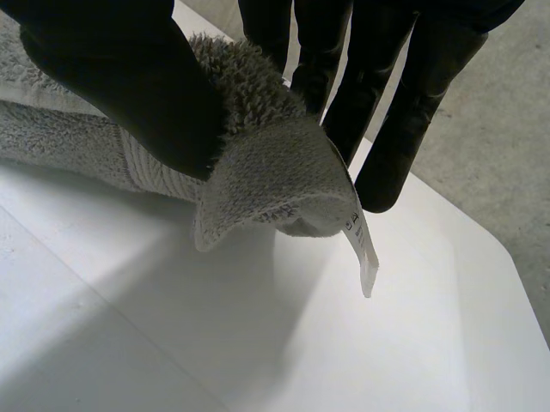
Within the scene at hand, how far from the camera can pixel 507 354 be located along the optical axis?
32.5 centimetres

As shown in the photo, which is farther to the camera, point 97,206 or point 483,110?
point 483,110

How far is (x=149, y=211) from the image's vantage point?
21.1cm

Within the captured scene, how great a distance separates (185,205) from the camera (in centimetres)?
23.1

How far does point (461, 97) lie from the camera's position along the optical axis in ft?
1.761

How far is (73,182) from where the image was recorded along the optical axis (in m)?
0.195

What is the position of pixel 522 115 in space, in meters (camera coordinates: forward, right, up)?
(0.514, 0.384, 0.135)

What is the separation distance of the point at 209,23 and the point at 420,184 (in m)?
0.497

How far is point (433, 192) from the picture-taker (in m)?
0.588

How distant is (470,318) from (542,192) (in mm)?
339

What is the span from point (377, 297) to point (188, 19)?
587 mm

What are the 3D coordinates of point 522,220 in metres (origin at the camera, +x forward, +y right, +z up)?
(0.566, 0.424, -0.029)

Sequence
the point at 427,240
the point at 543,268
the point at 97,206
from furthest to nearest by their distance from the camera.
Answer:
the point at 543,268
the point at 427,240
the point at 97,206

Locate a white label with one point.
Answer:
(365, 248)

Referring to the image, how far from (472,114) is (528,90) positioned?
7.8 centimetres

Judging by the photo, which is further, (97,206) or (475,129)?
(475,129)

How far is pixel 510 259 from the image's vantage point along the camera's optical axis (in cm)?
54.6

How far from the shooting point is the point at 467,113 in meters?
0.541
